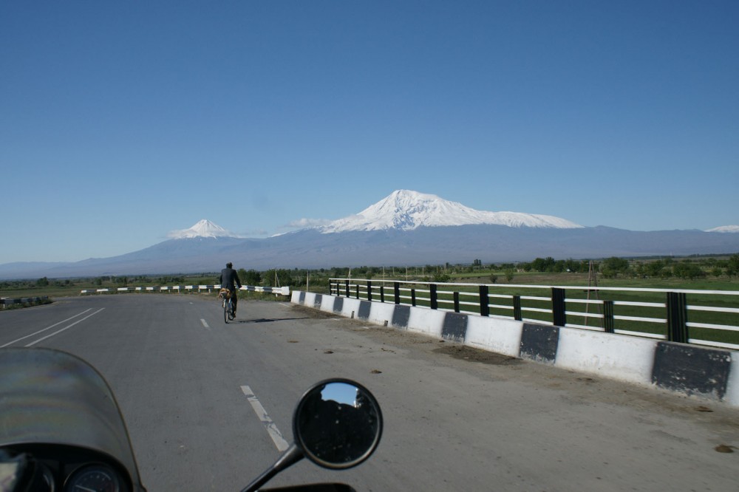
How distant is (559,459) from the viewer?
5477 mm

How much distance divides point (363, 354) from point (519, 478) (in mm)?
7381

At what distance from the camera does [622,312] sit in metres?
27.7

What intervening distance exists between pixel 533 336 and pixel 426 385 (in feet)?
10.4

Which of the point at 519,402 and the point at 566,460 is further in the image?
the point at 519,402

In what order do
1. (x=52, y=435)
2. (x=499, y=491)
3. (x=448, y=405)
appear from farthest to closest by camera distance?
1. (x=448, y=405)
2. (x=499, y=491)
3. (x=52, y=435)

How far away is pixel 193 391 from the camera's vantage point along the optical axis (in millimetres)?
8625

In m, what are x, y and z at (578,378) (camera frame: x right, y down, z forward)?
(3.20, 2.03, 9.32)

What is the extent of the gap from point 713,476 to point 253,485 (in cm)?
432

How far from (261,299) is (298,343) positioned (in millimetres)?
24210

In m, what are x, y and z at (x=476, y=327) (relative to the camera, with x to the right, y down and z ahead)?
(2.31, 1.77, 13.16)

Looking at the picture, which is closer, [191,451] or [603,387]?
[191,451]

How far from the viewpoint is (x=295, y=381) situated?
923 cm

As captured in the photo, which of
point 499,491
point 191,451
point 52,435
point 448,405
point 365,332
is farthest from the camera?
point 365,332

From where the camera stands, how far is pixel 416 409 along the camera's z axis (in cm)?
744

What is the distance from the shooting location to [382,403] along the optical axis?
7676 millimetres

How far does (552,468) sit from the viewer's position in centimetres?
523

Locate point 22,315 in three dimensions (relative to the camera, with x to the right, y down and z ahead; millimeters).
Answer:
(-17101, 3406, 29969)

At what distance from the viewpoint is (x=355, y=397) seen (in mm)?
2455

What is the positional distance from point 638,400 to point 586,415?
1.19m

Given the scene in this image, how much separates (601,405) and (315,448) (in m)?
6.19

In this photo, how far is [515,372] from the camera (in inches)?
393

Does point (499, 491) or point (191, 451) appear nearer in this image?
point (499, 491)
